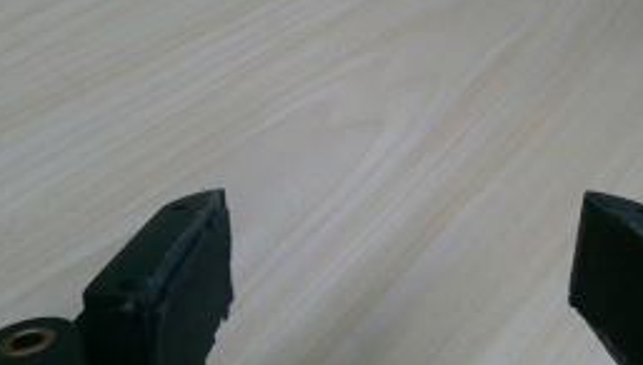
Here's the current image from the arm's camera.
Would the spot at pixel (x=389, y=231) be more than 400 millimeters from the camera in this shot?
no

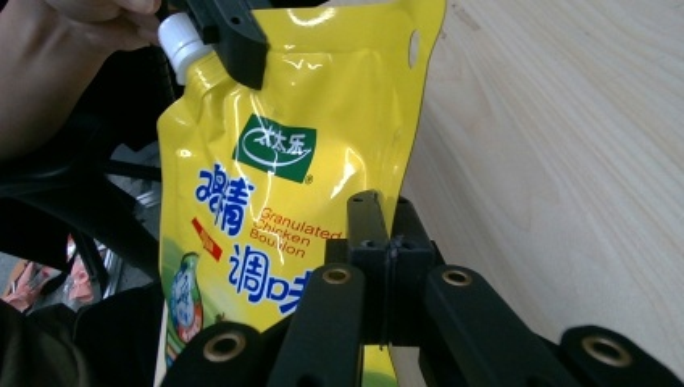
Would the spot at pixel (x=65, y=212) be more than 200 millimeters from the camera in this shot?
yes

